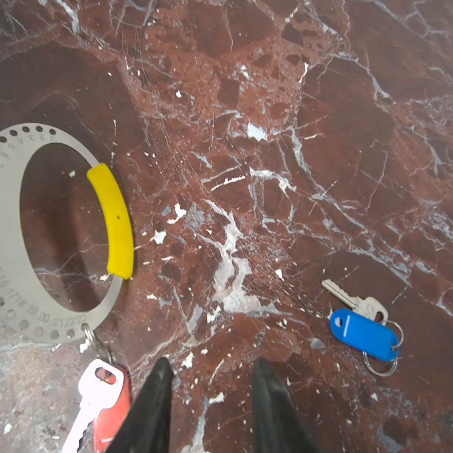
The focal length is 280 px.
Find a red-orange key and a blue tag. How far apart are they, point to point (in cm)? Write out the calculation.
Red-orange key: pixel (112, 416), depth ~ 16.9 cm
Blue tag: pixel (355, 329), depth ~ 20.1 cm
Gap in the image plane ~ 16.7 cm
Depth gap = 20.1 - 16.9 = 3.2 cm
Total distance = sqrt(gap in the image plane**2 + depth gap**2) = sqrt(16.7**2 + 3.2**2) = 17.0 cm
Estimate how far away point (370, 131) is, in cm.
27.1
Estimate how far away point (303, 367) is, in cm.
19.3
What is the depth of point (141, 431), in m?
0.064
